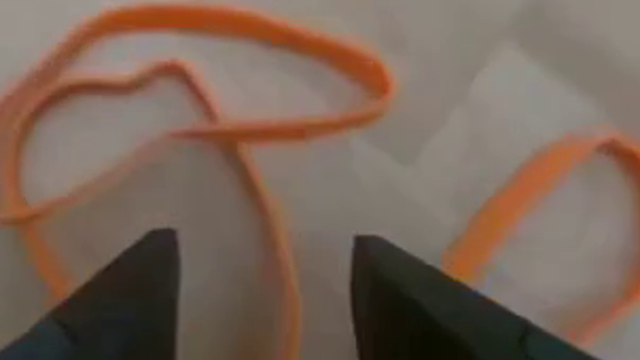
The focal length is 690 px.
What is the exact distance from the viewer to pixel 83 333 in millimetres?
68

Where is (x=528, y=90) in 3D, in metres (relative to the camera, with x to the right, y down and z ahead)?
(0.040, -0.018, 0.141)

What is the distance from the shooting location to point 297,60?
0.427 feet

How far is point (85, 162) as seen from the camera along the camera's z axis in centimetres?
12.0

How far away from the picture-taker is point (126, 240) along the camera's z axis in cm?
12.1

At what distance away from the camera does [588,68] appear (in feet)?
0.47

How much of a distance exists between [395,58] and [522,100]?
0.03 metres

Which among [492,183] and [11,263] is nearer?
[11,263]

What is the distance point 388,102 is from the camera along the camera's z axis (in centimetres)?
13.4

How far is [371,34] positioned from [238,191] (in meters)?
0.04

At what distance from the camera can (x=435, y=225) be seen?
0.443 ft

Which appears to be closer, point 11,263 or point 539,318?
point 11,263

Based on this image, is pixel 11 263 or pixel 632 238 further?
pixel 632 238

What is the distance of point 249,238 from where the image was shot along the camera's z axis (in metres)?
0.13

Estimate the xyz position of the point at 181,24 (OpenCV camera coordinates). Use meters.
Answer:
(-0.026, -0.029, 0.125)

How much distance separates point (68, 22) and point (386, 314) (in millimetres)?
77

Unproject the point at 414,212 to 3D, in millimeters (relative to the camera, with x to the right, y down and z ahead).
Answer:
(17, 6, 134)

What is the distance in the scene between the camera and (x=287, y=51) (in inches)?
5.11

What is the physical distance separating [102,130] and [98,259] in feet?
0.08

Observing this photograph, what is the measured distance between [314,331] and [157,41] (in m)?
0.06

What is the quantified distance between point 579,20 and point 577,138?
2.4 cm
